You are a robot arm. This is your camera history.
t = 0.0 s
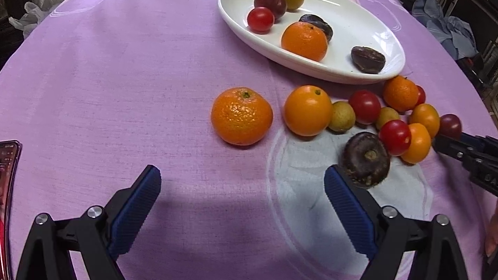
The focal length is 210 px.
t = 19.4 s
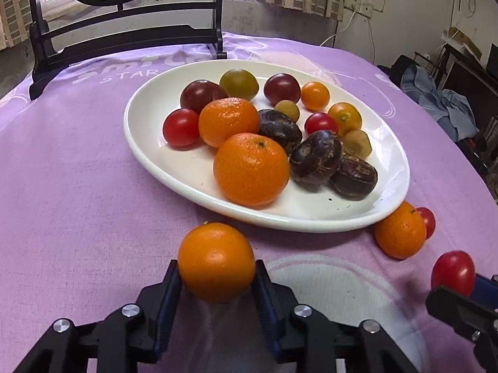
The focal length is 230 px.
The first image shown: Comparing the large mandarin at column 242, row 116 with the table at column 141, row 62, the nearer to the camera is the large mandarin.
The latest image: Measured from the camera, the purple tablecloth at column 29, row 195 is 15.2 cm away.
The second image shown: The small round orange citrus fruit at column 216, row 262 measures 3.5 cm across.
